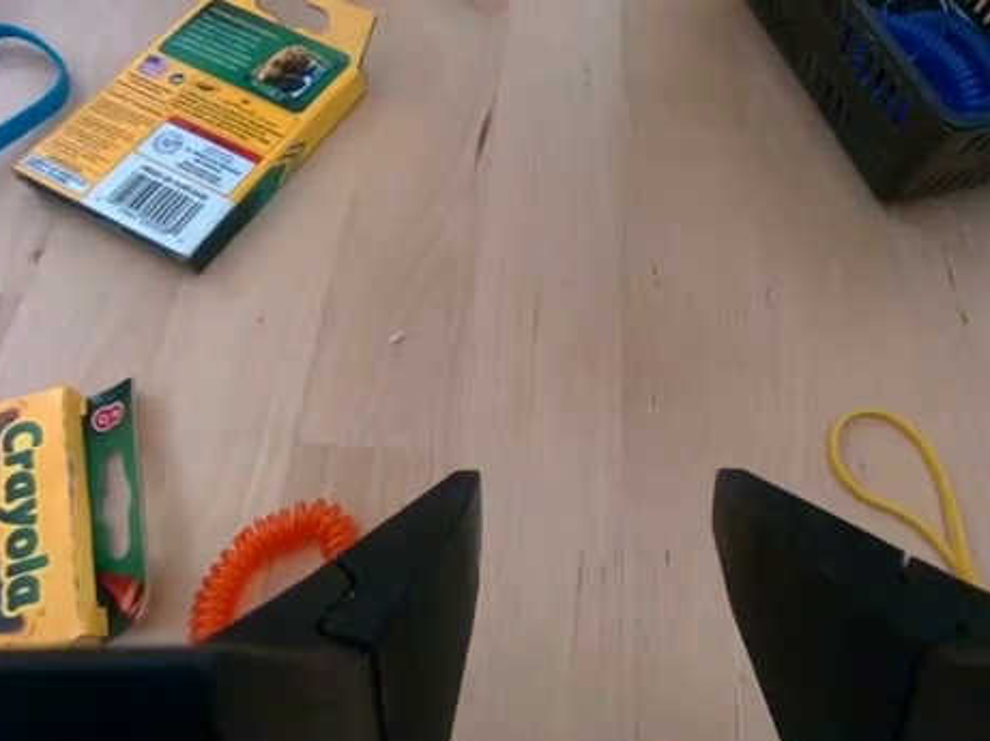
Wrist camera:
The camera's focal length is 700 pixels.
With only rightward moves allowed in the camera's view, which of the orange coil @ column 297, row 527 or the blue coil @ column 952, row 50 should be moved to close the gap between them?
the orange coil

If the robot grabbed at the view's centre and missed the orange coil @ column 297, row 527, on which side of the orange coil @ column 297, row 527 did that attempt land, right or left?
right

Relative to the blue coil @ column 952, row 50, does the gripper go away from or toward it when sliding slightly left in the camera's view?
away from

With columns numbered from the right edge, is the column shift that would bring the yellow crayon box @ column 179, row 151 to the centre negative or positive?
negative

